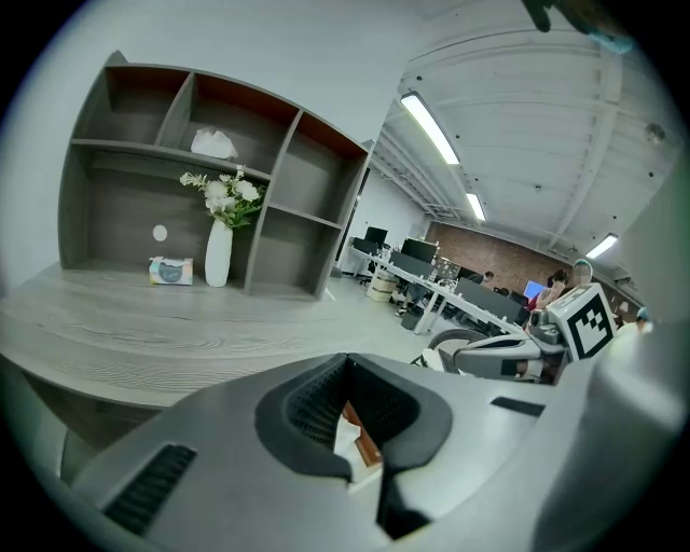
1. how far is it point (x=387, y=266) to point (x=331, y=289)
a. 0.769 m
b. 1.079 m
b.
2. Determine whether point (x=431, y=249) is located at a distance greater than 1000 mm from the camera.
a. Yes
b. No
a.
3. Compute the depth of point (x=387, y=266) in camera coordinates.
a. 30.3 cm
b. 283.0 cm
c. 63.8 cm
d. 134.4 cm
b.
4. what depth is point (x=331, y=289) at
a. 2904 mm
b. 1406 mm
a.
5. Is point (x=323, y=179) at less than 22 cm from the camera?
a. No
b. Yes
a.
